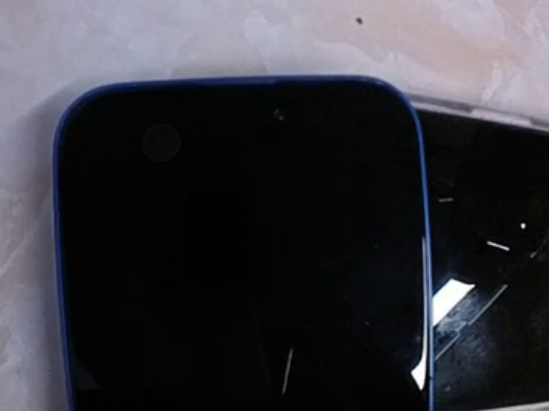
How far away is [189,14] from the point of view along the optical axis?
0.123 metres

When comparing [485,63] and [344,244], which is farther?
[485,63]

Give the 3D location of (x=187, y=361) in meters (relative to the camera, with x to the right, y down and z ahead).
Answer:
(-0.016, 0.029, 0.096)

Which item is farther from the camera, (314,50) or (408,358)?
(314,50)

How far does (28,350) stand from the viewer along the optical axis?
0.103 m

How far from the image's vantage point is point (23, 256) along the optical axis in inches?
4.16

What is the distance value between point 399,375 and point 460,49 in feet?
0.296

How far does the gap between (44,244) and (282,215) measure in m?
0.051

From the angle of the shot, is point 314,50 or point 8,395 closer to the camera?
point 8,395

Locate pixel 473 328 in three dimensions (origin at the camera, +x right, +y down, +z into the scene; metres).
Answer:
(0.047, 0.028, 0.119)

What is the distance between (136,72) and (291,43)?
0.126ft

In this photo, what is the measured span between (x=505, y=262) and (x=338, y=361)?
5.3cm

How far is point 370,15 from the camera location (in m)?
0.135

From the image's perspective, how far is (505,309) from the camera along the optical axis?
122 millimetres

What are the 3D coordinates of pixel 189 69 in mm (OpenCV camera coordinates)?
(-20, -32, 121)

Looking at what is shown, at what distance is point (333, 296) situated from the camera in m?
0.102

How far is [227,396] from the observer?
0.096 meters

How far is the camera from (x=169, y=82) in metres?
0.101

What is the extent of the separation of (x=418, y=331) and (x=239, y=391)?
38 mm

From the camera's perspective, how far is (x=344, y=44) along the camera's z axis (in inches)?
5.19
